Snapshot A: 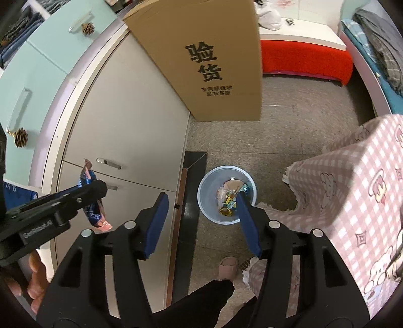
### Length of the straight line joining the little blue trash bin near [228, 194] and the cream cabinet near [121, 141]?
571 mm.

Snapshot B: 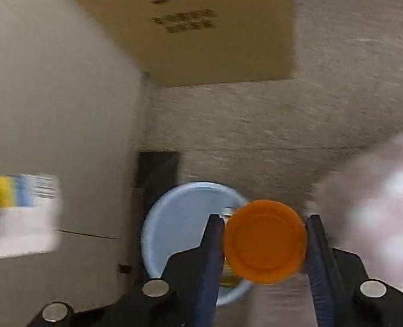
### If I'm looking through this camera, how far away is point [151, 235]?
689 mm.

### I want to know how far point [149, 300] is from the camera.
80 mm.

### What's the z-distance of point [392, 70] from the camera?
822 mm.

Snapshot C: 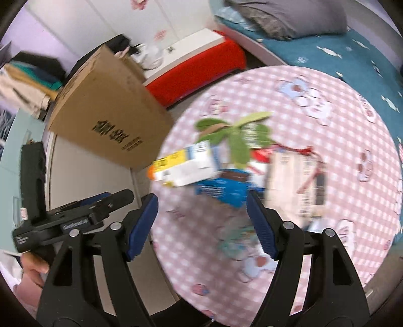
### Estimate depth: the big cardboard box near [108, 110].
618 mm.

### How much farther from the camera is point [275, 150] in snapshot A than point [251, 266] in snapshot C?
653 mm.

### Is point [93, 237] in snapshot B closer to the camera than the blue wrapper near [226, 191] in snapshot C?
No.

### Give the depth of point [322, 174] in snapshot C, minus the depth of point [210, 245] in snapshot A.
-607 mm.

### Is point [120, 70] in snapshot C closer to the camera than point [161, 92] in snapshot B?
Yes.

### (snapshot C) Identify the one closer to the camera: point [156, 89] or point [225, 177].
Point [225, 177].

